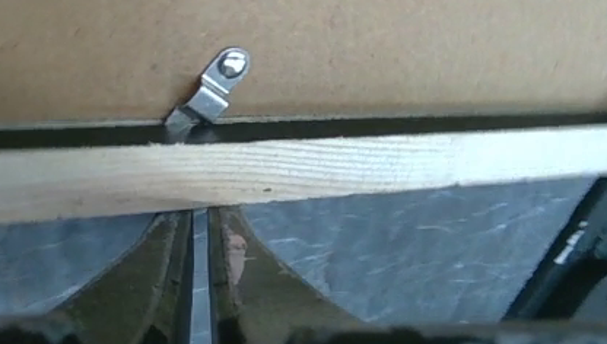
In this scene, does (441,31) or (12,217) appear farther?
(441,31)

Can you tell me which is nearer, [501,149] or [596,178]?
[501,149]

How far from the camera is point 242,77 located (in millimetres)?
139

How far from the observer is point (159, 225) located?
114mm

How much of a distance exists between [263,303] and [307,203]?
0.086m

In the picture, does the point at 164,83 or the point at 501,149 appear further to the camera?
the point at 501,149

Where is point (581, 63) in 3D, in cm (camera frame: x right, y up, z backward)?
(7.7, 3.1, -18.8)

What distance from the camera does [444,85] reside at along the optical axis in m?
0.168

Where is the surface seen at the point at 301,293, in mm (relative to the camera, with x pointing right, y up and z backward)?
(-1, -16, -87)

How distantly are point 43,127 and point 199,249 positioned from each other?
53 millimetres

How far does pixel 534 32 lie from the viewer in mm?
172

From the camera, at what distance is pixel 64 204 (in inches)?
4.95

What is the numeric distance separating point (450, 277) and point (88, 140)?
5.28 inches

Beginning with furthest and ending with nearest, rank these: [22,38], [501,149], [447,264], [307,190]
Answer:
[447,264]
[501,149]
[307,190]
[22,38]

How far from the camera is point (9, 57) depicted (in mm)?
113

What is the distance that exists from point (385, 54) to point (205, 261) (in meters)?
0.068

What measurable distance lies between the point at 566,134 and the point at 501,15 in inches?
1.75

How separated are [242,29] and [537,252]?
144mm

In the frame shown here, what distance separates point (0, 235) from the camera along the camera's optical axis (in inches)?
5.21

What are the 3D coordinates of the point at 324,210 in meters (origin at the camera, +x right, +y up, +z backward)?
(0.005, -0.010, -0.172)

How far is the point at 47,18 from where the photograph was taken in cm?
11.3

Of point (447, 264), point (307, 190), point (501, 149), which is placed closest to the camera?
point (307, 190)

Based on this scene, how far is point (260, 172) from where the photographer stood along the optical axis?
14.5 centimetres
